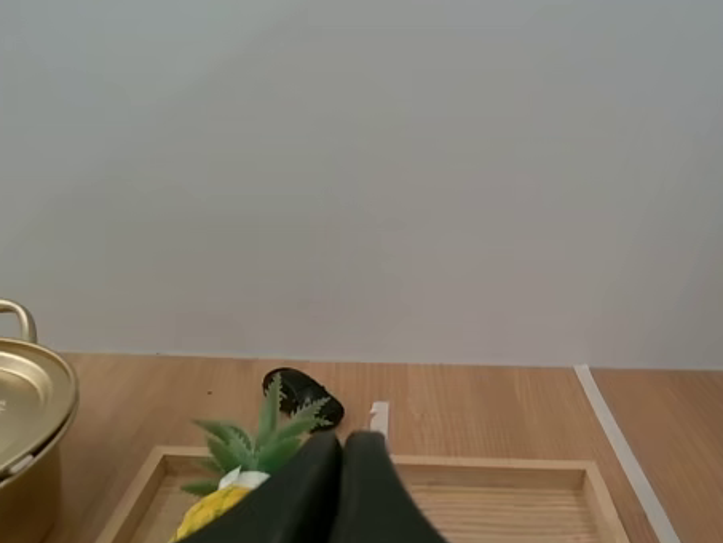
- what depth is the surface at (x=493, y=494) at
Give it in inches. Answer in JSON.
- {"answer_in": 13.7}
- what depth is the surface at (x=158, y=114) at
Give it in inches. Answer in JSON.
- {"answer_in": 17.7}
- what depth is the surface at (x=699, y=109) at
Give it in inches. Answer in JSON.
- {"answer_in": 16.4}
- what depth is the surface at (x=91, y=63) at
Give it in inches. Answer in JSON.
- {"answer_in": 17.3}
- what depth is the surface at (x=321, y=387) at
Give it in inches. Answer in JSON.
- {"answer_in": 17.2}
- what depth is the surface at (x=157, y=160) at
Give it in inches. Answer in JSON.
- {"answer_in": 18.2}
